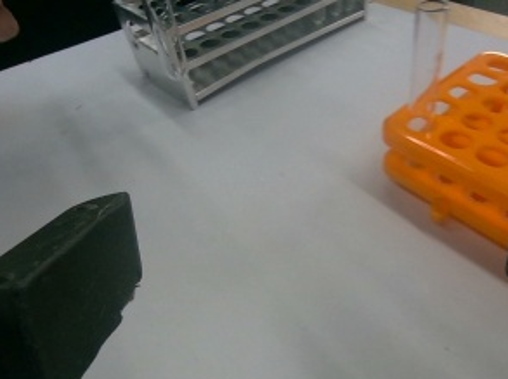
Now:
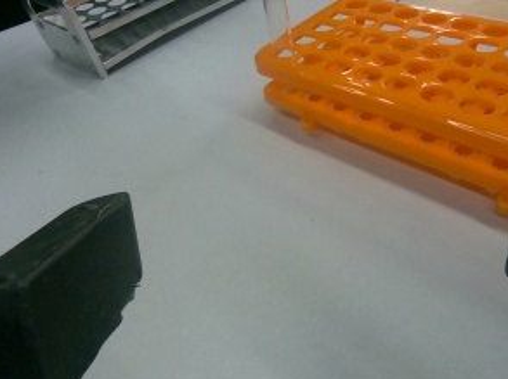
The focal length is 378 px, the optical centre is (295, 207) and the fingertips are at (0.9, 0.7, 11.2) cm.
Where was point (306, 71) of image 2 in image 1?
[436, 147]
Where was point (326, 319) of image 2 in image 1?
out of view
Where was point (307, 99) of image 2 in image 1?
[438, 180]
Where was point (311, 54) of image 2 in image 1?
[444, 126]
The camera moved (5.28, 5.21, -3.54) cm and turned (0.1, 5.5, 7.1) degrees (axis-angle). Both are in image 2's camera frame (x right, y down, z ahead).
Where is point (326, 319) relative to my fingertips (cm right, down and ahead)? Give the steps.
In image 1: out of view, so can't triangulate
Depth ≈ 18.2 cm
Right of the camera = (x - centre x) * depth / focal length = (326 - 295) * 18.2 / 378 = 1.5 cm
Down from the camera = (y - centre y) * depth / focal length = (319 - 207) * 18.2 / 378 = 5.4 cm
Offset = (right, down, depth) - fingertips = (1.5, 5.4, 18.2) - (0.9, 0.7, 11.2) = (0.6, 4.7, 7.0) cm
Between the fingers? no
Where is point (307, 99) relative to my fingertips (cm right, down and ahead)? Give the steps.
In image 1: (438, 180)
Lens distortion: small
Corrected for the turn = (438, 180) rotated by (-0.1, -5.5, -7.1) degrees = (394, 167)
Parallax in x = 394 - 307 = 87 px
Pixels from centre = 394 - 295 = 99 px
Depth = (focal length * move right - pixels from centre * move ahead) / parallax = (378 * 5.28 - 99 * (-3.54)) / 87 = (1995.84 - (-350.46)) / 87 = 2346.3 / 87 = 27.0 cm
Right of the camera = (x - centre x) * depth / focal length = (307 - 295) * 27.0 / 378 = 0.9 cm
Down from the camera = (y - centre y) * depth / focal length = (99 - 207) * 27.0 / 378 = -7.7 cm
Offset = (right, down, depth) - fingertips = (0.9, -7.7, 27.0) - (0.9, 0.7, 11.2) = (0.0, -8.4, 15.8) cm
Between the fingers? no
